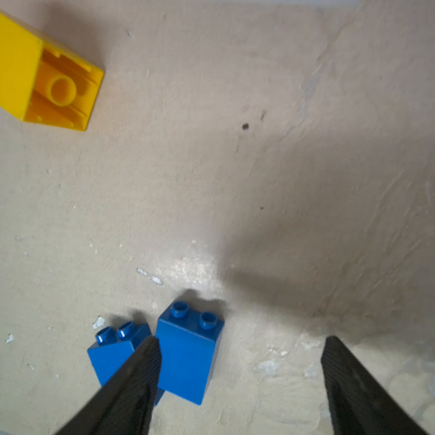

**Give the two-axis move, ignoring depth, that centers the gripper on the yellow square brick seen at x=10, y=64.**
Aiming the tool tip at the yellow square brick seen at x=10, y=64 without moving forward requires 9.6 centimetres left and 9.5 centimetres up.

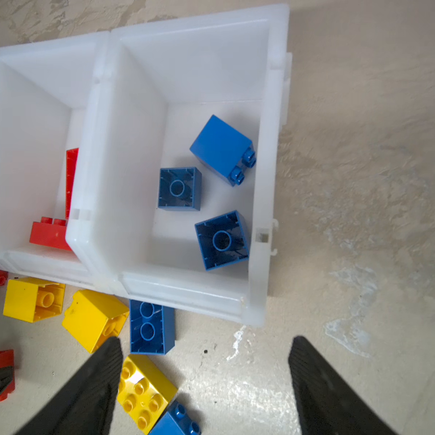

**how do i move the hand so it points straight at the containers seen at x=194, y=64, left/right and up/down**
To center the containers seen at x=194, y=64 on the tool axis, the gripper moves 1.0 centimetres left and 10.1 centimetres up.

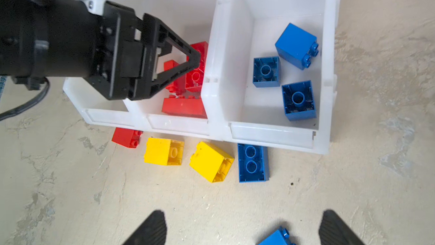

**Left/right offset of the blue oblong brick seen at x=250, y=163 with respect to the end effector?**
Lining my fingers up with the blue oblong brick seen at x=250, y=163 takes a sideways move of 0.8 centimetres right.

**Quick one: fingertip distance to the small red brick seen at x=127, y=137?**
Distance from the claw tips to the small red brick seen at x=127, y=137 is estimated at 30.5 centimetres.

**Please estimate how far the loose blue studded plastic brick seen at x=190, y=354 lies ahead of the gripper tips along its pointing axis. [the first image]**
The gripper's remaining advance to be level with the loose blue studded plastic brick seen at x=190, y=354 is 1.9 centimetres.

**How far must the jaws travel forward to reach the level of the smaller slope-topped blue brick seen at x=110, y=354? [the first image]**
Along where the gripper points, the separation between its tips and the smaller slope-topped blue brick seen at x=110, y=354 is 2.6 centimetres.

